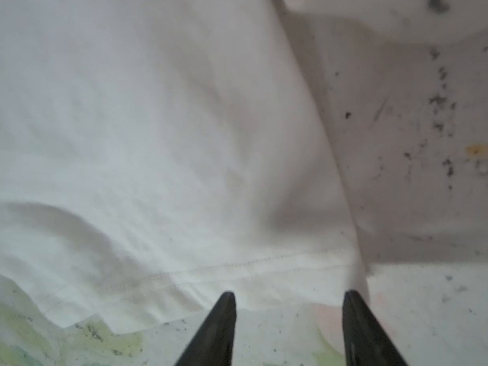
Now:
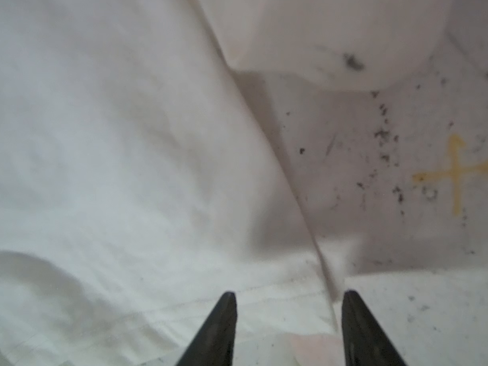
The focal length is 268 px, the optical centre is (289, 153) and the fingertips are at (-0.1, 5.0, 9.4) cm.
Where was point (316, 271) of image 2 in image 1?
[351, 242]
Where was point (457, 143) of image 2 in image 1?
out of view
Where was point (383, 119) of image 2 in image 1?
[442, 84]
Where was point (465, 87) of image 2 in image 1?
out of view
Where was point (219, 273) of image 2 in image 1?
[249, 239]
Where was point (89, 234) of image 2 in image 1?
[124, 189]
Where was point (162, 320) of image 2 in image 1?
[188, 282]
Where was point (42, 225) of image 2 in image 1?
[75, 178]
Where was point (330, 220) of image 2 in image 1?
[370, 191]
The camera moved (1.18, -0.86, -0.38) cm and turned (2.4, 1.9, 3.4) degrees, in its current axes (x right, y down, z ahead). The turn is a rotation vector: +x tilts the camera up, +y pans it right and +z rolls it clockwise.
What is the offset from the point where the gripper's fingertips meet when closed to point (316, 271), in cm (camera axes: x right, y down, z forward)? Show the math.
Match in image 1: (351, 242)
Lens distortion: small
With the camera's turn undone = (351, 242) rotated by (-2.4, -1.9, -3.4) degrees = (348, 250)
Disparity in x = 348 - 316 = 32 px
Pixels from centre = 348 - 289 = 59 px
Depth = (focal length * move right - pixels from centre * move ahead) / disparity = (268 * 1.18 - 59 * (-0.38)) / 32 = (316.24 - (-22.42)) / 32 = 338.66 / 32 = 10.6 cm
Right of the camera ≈ 1.1 cm
Down from the camera ≈ 4.3 cm
From the fingertips = (right, down, depth) - fingertips = (1.1, 4.3, 10.6) - (-0.1, 5.0, 9.4) = (1.2, -0.7, 1.2) cm
Would the fingertips close on that exact spot? maybe
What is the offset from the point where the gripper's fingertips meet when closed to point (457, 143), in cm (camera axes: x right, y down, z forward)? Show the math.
Match in image 1: out of view, so can't triangulate
Depth by eye ≈ 8.6 cm
Right of the camera = (x - centre x) * depth / focal length = (457 - 289) * 8.6 / 268 = 5.4 cm
Down from the camera = (y - centre y) * depth / focal length = (143 - 153) * 8.6 / 268 = -0.3 cm
From the fingertips = (right, down, depth) - fingertips = (5.4, -0.3, 8.6) - (-0.1, 5.0, 9.4) = (5.5, -5.3, -0.8) cm
Would the fingertips close on that exact spot? no
